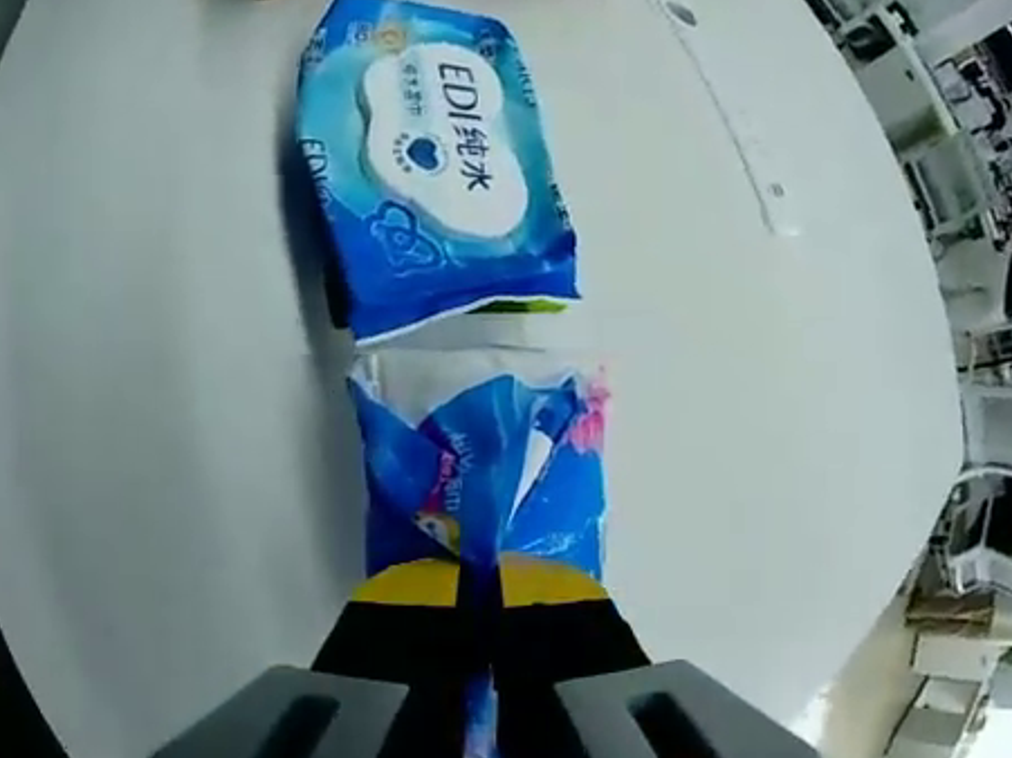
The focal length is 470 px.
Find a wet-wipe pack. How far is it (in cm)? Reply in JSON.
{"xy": [481, 438], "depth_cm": 11.6}
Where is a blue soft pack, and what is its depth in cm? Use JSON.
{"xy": [420, 128], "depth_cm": 18.6}
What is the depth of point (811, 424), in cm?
30.2
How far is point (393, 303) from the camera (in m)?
0.17
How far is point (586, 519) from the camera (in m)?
0.13
